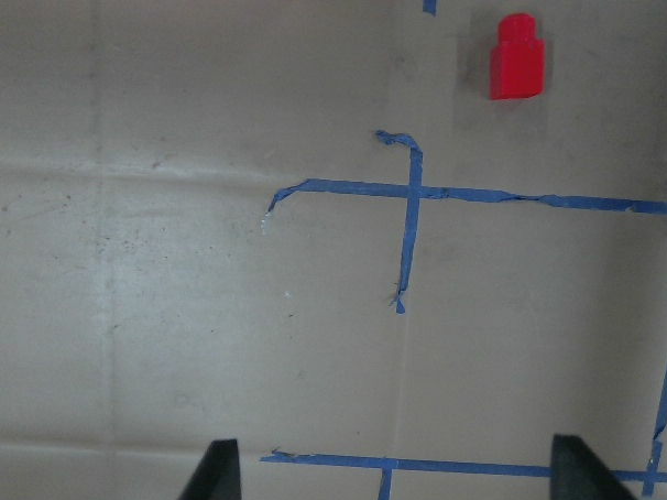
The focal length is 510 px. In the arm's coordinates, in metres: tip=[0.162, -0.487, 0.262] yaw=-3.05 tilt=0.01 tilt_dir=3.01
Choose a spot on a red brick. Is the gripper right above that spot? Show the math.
Red brick: at (515, 57)
Spot straight below the gripper: (365, 296)
Gap right in the picture ≈ 0.111 m
Gap up in the picture ≈ 0.180 m
Picture right, in the arm's axes = (cos(yaw), sin(yaw)) = (cos(-3.05), sin(-3.05)) = (-0.996, -0.091)
Picture up, in the arm's axes = (-sin(yaw), cos(yaw)) = (0.091, -0.996)
Move = gap right × picture right + gap up × picture up = 0.111 × (-0.996, -0.091) + 0.180 × (0.091, -0.996) = (-0.094, -0.189) m
Goal = tip + move = (0.162, -0.487) + (-0.094, -0.189) = (0.068, -0.676) m
Length of the move = √((-0.094)² + (-0.189)²) = 0.211 m
Lined up (within 0.02 m)? 0.211 ≥ 0.02, so no
